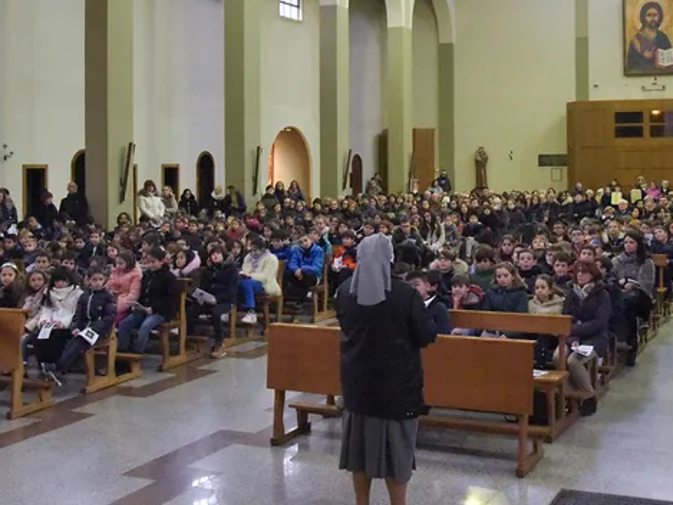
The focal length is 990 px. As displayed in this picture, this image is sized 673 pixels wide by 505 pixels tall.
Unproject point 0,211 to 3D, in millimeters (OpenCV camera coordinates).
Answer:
(-4799, -601, 14413)

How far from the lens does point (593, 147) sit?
26.1 m

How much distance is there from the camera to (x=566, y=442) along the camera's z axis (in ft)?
22.2

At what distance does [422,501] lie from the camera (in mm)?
5692

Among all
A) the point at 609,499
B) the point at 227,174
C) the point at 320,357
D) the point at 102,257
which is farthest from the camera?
the point at 227,174

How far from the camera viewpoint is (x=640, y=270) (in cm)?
994

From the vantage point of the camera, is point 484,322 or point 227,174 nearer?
point 484,322

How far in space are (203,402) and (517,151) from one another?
68.3 ft

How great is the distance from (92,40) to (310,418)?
8.96 metres

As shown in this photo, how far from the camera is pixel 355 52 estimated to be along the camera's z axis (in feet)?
95.1

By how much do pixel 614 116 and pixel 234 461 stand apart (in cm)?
2158

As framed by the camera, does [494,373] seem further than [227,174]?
No

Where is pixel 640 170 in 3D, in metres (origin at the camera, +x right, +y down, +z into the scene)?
(8.00, -2.16, 25.44)

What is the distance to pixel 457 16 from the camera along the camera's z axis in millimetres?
27858

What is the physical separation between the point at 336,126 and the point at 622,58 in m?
9.75

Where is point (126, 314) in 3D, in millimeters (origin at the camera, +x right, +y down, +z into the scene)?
(-1956, 575, 9436)

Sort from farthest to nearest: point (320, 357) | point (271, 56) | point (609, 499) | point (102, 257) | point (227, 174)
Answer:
point (271, 56), point (227, 174), point (102, 257), point (320, 357), point (609, 499)

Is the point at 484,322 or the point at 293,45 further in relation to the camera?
the point at 293,45

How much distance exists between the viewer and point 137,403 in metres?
8.13

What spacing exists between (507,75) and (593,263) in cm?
2062

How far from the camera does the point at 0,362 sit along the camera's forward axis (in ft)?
25.2

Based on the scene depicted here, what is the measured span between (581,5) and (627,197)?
631 centimetres

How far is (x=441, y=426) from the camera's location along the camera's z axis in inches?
262
